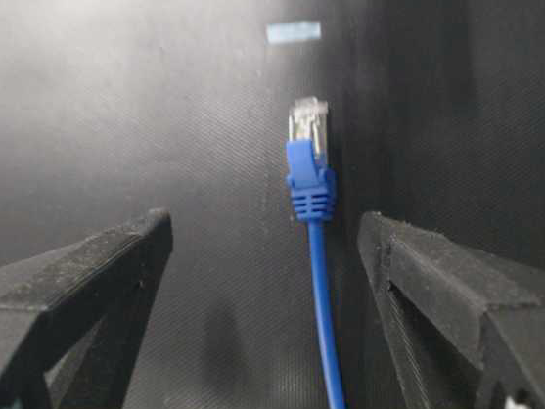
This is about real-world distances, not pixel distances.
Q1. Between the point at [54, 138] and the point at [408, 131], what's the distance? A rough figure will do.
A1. 112 millimetres

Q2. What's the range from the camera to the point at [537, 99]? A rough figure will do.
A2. 191 millimetres

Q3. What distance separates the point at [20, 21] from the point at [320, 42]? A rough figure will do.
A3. 102 millimetres

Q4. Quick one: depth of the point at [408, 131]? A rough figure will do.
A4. 193 millimetres

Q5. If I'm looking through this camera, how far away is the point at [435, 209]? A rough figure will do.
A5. 187 millimetres

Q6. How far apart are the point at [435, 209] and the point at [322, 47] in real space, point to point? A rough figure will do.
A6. 62 millimetres

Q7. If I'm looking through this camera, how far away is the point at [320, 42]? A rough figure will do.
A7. 202 millimetres

